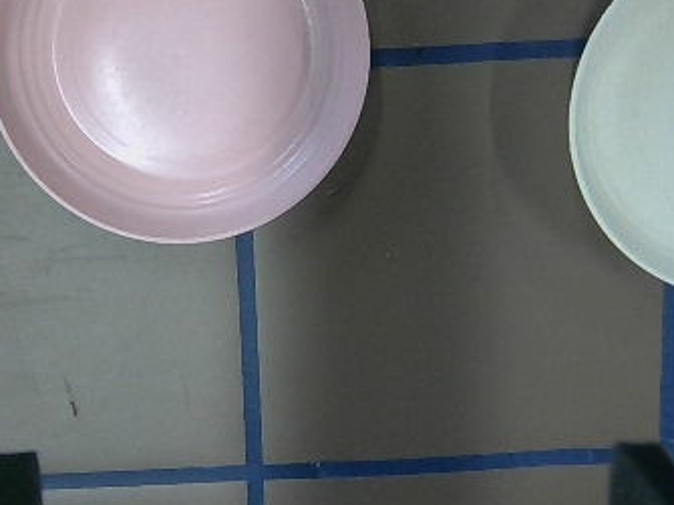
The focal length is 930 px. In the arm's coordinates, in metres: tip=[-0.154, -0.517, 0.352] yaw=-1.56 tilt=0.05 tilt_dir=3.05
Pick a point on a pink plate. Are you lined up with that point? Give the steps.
Pink plate: pixel (176, 47)
Where the gripper would land: (273, 136)
Error right in the image ≈ -0.052 m
Error up in the image ≈ 0.050 m
Image right, in the arm's axes = (cos(yaw), sin(yaw)) = (cos(-1.56), sin(-1.56)) = (0.011, -1.000)
Image up, in the arm's axes = (-sin(yaw), cos(yaw)) = (1.000, 0.011)
Move = error right × image right + error up × image up = -0.052 × (0.011, -1.000) + 0.050 × (1.000, 0.011) = (0.049, 0.053) m
Target = tip + move = (-0.154, -0.517) + (0.049, 0.053) = (-0.105, -0.464) m
Distance to move = √(0.049² + 0.053²) = 0.072 m
Lined up (within 0.02 m)? 0.072 ≥ 0.02, so no
